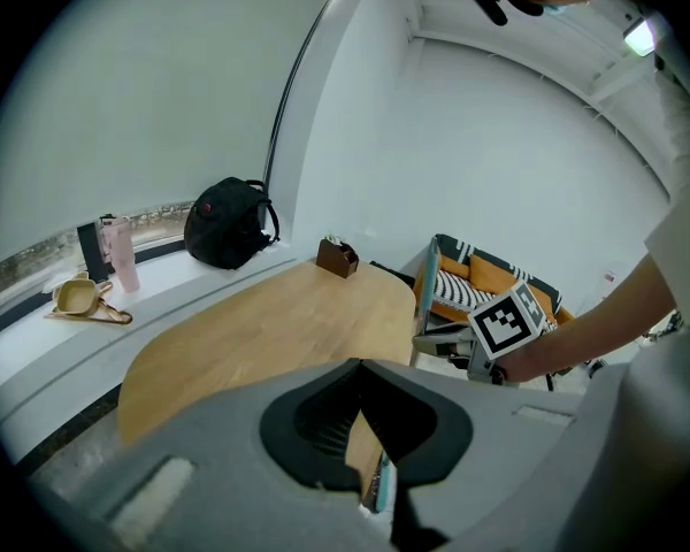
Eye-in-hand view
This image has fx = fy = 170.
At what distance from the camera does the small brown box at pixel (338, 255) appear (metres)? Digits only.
0.69
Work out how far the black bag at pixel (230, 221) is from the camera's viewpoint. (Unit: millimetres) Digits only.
561
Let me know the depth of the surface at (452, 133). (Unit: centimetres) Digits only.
117
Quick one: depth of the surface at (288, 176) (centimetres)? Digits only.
88
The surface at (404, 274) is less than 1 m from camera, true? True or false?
False.
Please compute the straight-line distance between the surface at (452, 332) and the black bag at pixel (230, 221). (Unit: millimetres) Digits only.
731
